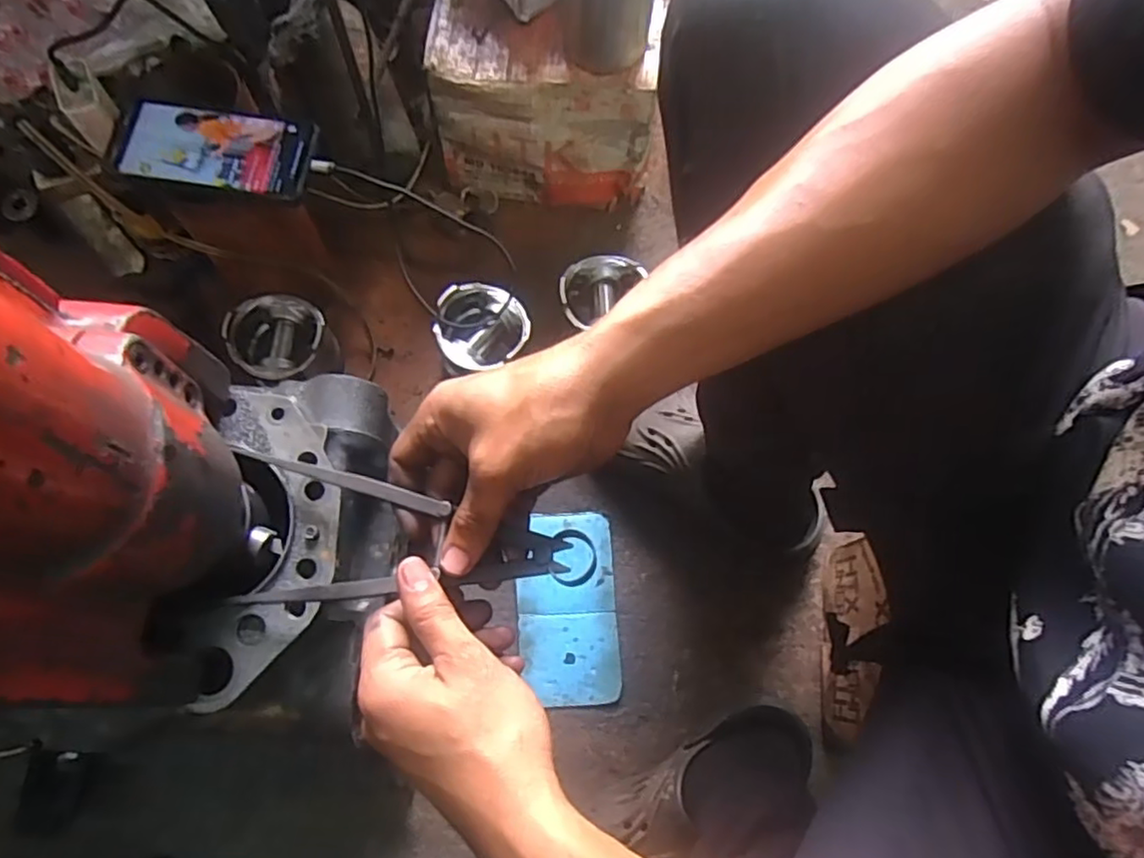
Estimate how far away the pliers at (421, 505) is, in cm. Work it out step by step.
Edges: (228, 446), (567, 572)
Real size parallel to the image plane ≈ 19.1 cm
Apparent size = √((567 − 228)² + (572 − 446)²) = 362 px
Focal length ≈ 660 px
Distance = focal length × real size / apparent size = 660 × 19.1 / 362 = 34.8 cm
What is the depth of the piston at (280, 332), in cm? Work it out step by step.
Edges: (221, 335), (325, 335)
Real size parallel to the image plane ≈ 10.8 cm
Apparent size = 325 − 221 = 104 px
Distance = focal length × real size / apparent size = 660 × 10.8 / 104 = 68.5 cm
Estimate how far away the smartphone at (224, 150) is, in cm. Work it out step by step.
Edges: (116, 137), (312, 163)
Real size parallel to the image plane ≈ 16.3 cm
Apparent size = √((312 − 116)² + (163 − 137)²) = 198 px
Distance = focal length × real size / apparent size = 660 × 16.3 / 198 = 54.3 cm
